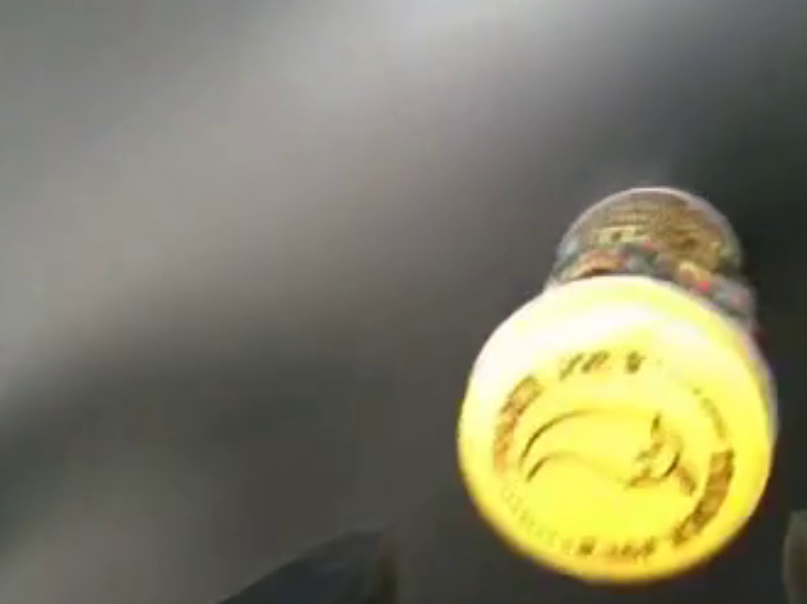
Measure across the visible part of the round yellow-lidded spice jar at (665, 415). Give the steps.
True size: about 4.6 cm
Edge pixels: (521, 309), (761, 486)
Apparent size = sqrt((761 - 521)^2 + (486 - 309)^2) = 298 px
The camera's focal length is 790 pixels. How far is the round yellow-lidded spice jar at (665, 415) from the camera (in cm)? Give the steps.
Depth = focal length * true size / apparent size = 790 * 4.6 / 298 = 12.2 cm
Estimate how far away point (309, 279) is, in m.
0.241
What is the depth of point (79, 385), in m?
0.276
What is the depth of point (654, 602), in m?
0.267
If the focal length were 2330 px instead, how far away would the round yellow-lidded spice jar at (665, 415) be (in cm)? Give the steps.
Depth = focal length * true size / apparent size = 2330 * 4.6 / 298 = 36.0 cm
